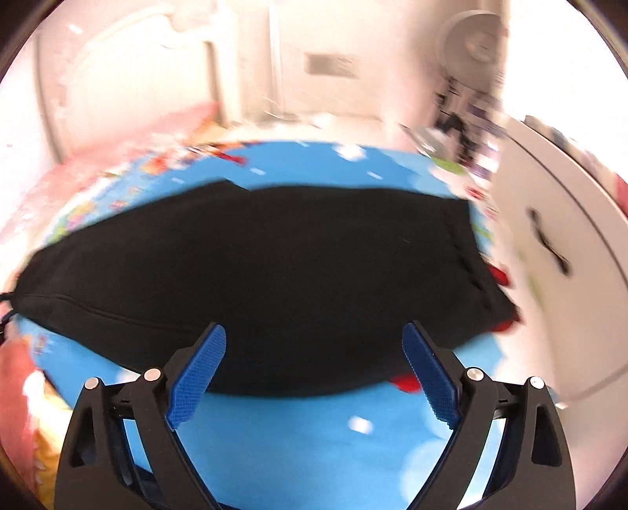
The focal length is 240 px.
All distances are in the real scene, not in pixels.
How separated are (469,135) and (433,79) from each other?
12.36 inches

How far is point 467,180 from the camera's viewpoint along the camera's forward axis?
0.41m

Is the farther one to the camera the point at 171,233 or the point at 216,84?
the point at 216,84

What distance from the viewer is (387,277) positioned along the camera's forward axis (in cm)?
22.7

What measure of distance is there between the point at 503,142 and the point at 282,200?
435 mm

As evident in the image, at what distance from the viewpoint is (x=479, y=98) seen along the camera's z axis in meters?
0.48

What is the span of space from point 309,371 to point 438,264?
0.17 meters

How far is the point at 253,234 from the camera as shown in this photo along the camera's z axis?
0.26m

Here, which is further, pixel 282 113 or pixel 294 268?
pixel 282 113

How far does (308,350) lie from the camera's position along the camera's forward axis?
0.610ft

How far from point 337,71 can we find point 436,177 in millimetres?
580

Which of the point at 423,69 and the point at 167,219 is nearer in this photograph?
the point at 167,219

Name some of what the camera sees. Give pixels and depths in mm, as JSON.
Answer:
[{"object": "black pants", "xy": [275, 283], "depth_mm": 225}, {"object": "waistband", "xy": [471, 251], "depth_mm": 245}]

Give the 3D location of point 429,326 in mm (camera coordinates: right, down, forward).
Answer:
(100, 59, 191)

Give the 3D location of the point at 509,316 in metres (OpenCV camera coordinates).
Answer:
(0.204, 0.059, 0.188)

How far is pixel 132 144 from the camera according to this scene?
63.7 cm

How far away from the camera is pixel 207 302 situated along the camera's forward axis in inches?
8.35

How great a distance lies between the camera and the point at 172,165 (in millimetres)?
459
